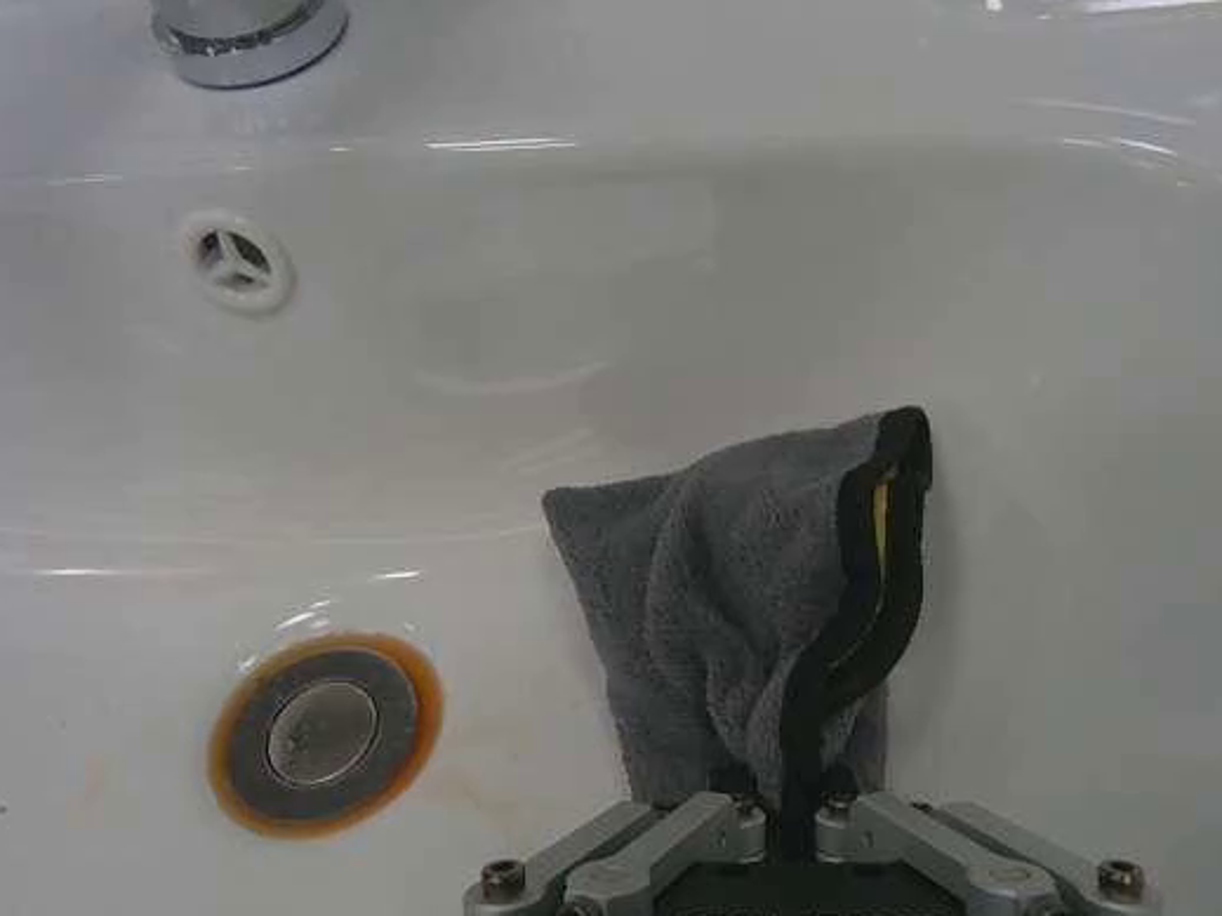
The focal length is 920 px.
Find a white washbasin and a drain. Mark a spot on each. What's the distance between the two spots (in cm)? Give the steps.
White washbasin: pixel (594, 236), depth: about 22.2 cm
Drain: pixel (328, 731), depth: about 27.2 cm
Difference in the image plane: about 15.6 cm
Depth difference = 27.2 - 22.2 = 5.0 cm
Distance = sqrt(difference in the image plane^2 + depth difference^2) = sqrt(15.6^2 + 5.0^2) = 16.4 cm
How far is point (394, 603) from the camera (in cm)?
28.2
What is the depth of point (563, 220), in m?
0.220
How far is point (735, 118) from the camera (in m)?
0.212
